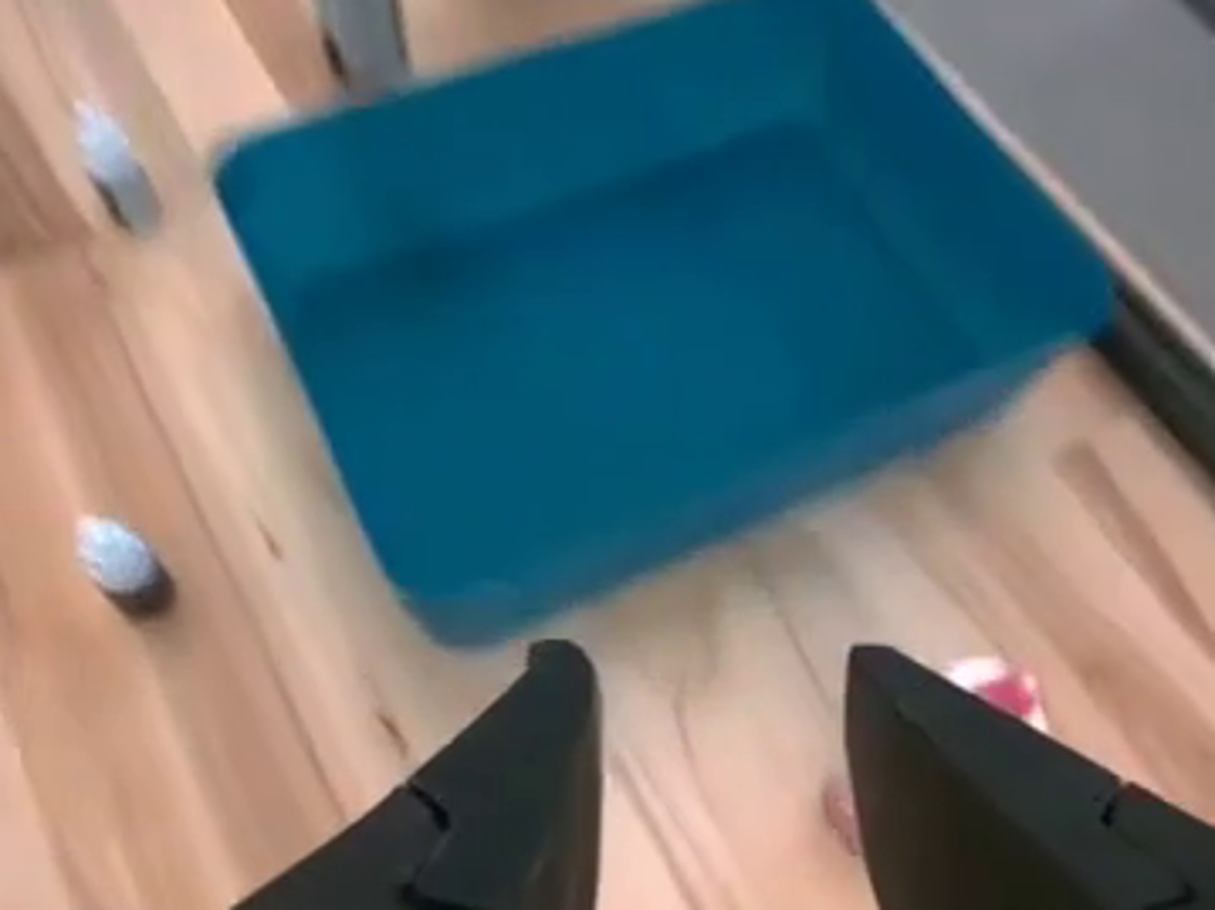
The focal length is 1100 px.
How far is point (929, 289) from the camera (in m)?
0.436
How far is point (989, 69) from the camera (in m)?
1.764
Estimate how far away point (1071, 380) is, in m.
0.425
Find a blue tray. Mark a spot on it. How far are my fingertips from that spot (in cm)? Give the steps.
Where the fingertips would meet: pixel (726, 683), depth ≈ 10.9 cm
Blue tray: pixel (665, 268), depth ≈ 43.8 cm
Forward = object depth - fingertip depth = 43.8 - 10.9 = 32.9 cm
Right of the fingertips ≈ 0.7 cm
Down from the fingertips ≈ -11.0 cm
Total distance = sqrt(forward^2 + right^2 + down^2) = sqrt(32.9^2 + 0.7^2 + (-11.0)^2) = 34.7 cm
